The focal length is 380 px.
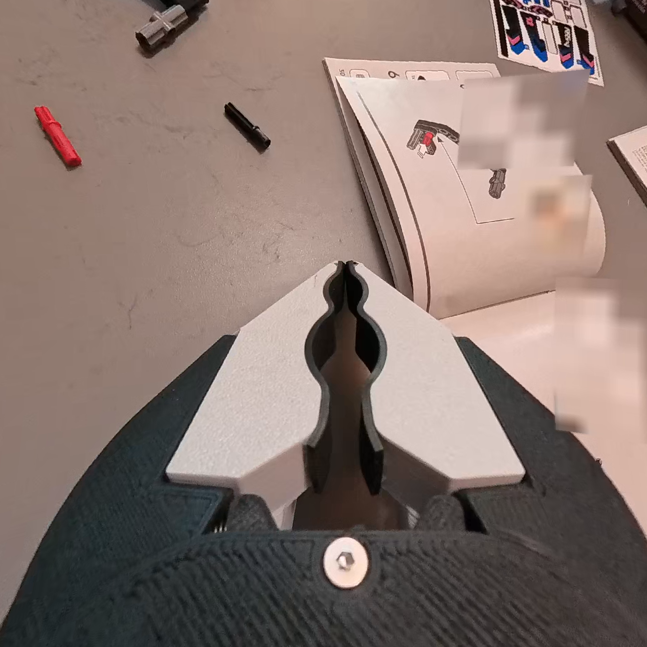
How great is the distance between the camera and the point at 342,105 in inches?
6.78

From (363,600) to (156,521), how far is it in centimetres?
3.3

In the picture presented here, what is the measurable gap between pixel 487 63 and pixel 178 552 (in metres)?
0.258

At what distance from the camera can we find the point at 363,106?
167mm

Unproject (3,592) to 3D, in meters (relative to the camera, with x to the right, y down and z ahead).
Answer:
(-0.086, 0.072, 0.114)

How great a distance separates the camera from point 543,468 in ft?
0.212

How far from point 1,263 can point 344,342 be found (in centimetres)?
11.9

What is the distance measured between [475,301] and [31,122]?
18.4cm

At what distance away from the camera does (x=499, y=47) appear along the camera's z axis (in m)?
0.207

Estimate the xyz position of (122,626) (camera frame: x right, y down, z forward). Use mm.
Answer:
(-23, 35, 48)

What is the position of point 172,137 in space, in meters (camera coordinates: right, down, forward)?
(-0.060, -0.076, 0.152)

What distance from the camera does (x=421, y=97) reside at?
17.9 cm

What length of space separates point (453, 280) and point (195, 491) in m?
0.121

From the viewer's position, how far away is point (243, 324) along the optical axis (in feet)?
0.469

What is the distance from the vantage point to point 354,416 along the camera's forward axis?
0.475 ft

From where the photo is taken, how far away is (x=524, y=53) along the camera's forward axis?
210mm

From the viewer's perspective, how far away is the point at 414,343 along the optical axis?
9.2cm
